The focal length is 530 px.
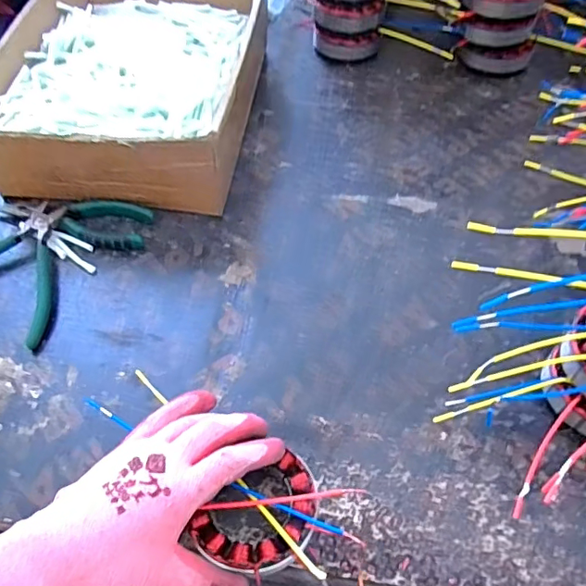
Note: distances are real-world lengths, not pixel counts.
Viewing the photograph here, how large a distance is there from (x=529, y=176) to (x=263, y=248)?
0.291 m

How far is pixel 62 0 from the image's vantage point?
62.9cm

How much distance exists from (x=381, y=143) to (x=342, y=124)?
5.3 centimetres

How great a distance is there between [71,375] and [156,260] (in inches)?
5.32

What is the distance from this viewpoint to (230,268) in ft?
1.614

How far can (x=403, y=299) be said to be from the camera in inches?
18.54

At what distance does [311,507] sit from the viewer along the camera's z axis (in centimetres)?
32.6

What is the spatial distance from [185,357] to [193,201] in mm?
162

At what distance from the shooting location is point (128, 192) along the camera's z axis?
0.516m

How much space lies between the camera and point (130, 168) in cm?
48.5

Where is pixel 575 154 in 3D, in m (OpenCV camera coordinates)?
(0.289, -0.139, 0.575)

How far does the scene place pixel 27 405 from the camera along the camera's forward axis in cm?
40.0

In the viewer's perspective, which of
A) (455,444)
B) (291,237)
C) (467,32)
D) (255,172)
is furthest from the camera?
(467,32)

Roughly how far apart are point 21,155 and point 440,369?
417 millimetres

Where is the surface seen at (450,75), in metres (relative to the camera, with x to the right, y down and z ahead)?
(0.190, -0.260, 0.689)

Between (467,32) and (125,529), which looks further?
(467,32)

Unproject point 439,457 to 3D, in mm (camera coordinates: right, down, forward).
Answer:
(107, 122, 381)

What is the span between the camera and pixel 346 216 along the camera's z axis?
0.537 metres

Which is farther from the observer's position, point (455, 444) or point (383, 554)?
point (455, 444)

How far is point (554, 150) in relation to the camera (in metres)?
0.583

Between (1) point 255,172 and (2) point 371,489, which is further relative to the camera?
(1) point 255,172

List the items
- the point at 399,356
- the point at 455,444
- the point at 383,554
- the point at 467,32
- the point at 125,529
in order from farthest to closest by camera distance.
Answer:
1. the point at 467,32
2. the point at 399,356
3. the point at 455,444
4. the point at 383,554
5. the point at 125,529
